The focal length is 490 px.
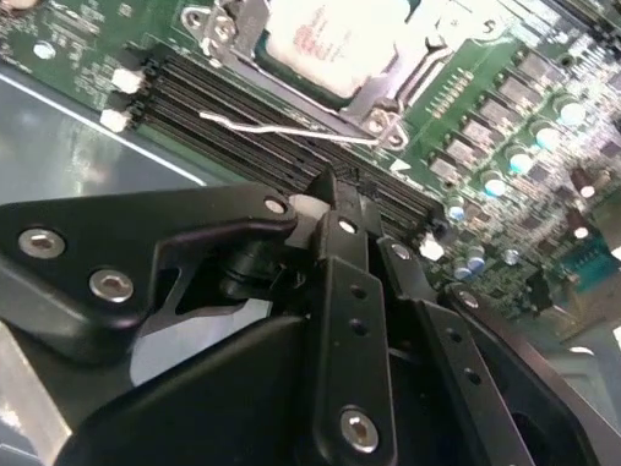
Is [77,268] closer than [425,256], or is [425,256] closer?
[77,268]

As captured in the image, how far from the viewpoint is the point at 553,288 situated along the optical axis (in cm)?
23.0

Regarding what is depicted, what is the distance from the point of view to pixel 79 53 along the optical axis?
7.88 inches

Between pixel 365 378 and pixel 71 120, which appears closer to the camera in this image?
pixel 365 378

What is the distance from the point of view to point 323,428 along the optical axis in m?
0.061

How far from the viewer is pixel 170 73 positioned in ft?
0.646

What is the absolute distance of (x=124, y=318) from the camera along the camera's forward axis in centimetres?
6.6

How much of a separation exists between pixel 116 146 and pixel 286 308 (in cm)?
14.4

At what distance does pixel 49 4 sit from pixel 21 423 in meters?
0.179

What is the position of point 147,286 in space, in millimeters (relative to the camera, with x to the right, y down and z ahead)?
(-24, 8, 72)

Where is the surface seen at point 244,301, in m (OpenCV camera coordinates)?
(-0.015, 0.015, 0.109)

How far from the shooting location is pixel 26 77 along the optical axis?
0.687 ft

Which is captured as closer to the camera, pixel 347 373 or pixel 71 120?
pixel 347 373

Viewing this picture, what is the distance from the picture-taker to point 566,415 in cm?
9.2

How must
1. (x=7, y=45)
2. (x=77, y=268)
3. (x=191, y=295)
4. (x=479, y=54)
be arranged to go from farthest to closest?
1. (x=7, y=45)
2. (x=479, y=54)
3. (x=191, y=295)
4. (x=77, y=268)

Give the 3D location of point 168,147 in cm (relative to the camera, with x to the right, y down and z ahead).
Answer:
(-6.5, -4.0, 22.3)

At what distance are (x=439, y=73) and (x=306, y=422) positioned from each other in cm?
15.6

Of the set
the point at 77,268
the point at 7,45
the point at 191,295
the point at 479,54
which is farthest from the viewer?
the point at 7,45

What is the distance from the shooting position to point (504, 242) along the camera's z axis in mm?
231

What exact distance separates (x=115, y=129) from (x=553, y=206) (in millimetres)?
191

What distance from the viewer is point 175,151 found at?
22.3 cm

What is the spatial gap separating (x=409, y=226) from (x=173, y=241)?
16.0cm

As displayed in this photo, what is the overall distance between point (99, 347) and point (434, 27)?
15.2cm
